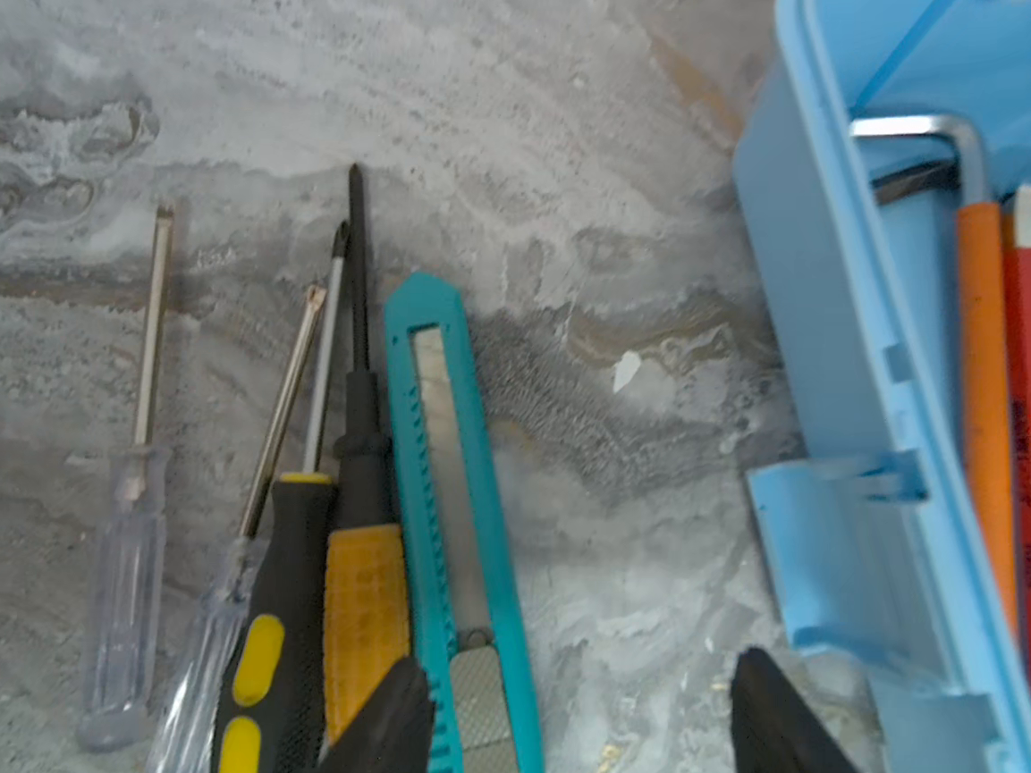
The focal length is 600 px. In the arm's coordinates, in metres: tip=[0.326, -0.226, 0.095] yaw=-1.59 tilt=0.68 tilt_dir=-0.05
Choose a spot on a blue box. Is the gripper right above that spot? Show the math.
Blue box: pixel (835, 366)
Spot straight below the gripper: (564, 598)
Offset right in the image ~ 0.066 m
Offset up in the image ~ 0.056 m
Image right, in the arm's axes = (cos(yaw), sin(yaw)) = (cos(-1.59), sin(-1.59)) = (-0.019, -1.000)
Image up, in the arm's axes = (-sin(yaw), cos(yaw)) = (1.000, -0.019)
Move = offset right * image right + offset up * image up = 0.066 * (-0.019, -1.000) + 0.056 * (1.000, -0.019) = (0.055, -0.067) m
New position = tip + move = (0.326, -0.226) + (0.055, -0.067) = (0.381, -0.293) m
Distance to move = sqrt(0.055**2 + (-0.067)**2) = 0.087 m
Lined up (within 0.02 m)? 0.087 >= 0.02, so no
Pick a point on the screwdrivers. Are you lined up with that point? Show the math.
Screwdrivers: pixel (285, 581)
Spot straight below the gripper: (564, 598)
Offset right in the image ~ -0.075 m
Offset up in the image ~ 0.008 m
Image right, in the arm's axes = (cos(yaw), sin(yaw)) = (cos(-1.59), sin(-1.59)) = (-0.019, -1.000)
Image up, in the arm's axes = (-sin(yaw), cos(yaw)) = (1.000, -0.019)
Move = offset right * image right + offset up * image up = -0.075 * (-0.019, -1.000) + 0.008 * (1.000, -0.019) = (0.009, 0.075) m
New position = tip + move = (0.326, -0.226) + (0.009, 0.075) = (0.335, -0.151) m
Distance to move = sqrt(0.009**2 + 0.075**2) = 0.076 m
Lined up (within 0.02 m)? 0.076 >= 0.02, so no
